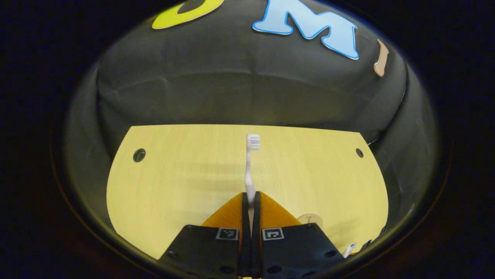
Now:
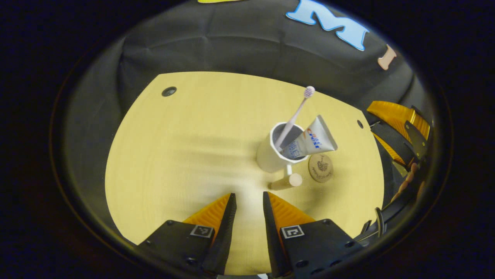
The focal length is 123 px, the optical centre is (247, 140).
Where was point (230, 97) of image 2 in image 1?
[194, 164]
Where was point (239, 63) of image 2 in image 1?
[207, 110]
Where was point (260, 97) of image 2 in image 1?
[230, 159]
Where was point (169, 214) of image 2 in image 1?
out of view
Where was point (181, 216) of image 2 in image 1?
out of view
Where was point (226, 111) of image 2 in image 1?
[190, 185]
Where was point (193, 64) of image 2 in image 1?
[161, 113]
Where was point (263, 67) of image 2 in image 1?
[235, 110]
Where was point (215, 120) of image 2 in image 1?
[180, 198]
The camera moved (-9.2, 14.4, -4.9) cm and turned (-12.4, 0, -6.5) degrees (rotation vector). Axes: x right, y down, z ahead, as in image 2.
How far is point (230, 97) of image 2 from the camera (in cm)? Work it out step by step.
Same point in image 1: (194, 164)
Lens distortion: too large to triangulate
Depth by eye ≈ 36.2 cm
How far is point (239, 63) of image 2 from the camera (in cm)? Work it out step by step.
Same point in image 1: (207, 110)
Lens distortion: too large to triangulate
Depth by eye ≈ 43.2 cm
